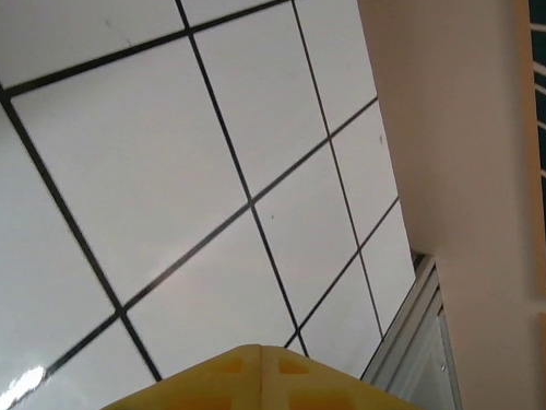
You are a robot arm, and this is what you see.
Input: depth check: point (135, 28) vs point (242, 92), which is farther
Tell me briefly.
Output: It would be point (242, 92).
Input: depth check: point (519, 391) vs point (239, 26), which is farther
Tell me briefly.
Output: It would be point (519, 391).
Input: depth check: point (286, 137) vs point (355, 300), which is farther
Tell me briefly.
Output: It would be point (355, 300).
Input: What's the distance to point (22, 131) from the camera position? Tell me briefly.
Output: It's 6.2 inches away.
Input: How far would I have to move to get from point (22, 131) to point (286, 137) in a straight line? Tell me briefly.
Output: I'd say 6.5 inches.
